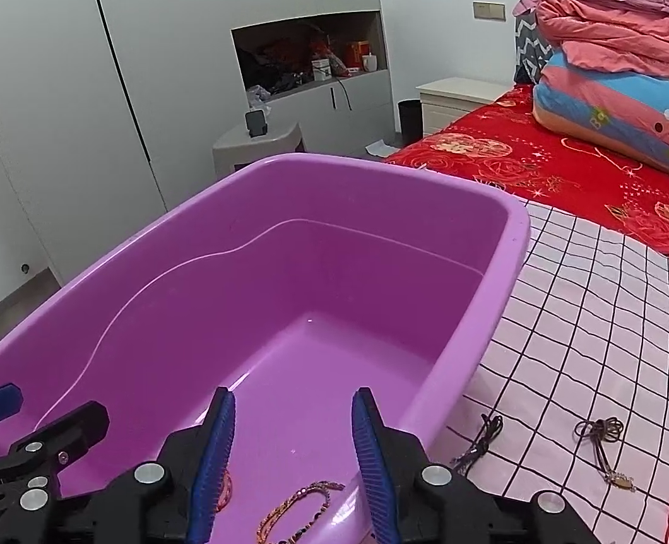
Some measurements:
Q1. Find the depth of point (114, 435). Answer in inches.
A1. 10.7 inches

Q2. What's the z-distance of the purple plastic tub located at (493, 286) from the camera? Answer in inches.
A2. 7.2 inches

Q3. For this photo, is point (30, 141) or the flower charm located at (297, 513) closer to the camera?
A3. The flower charm located at (297, 513)

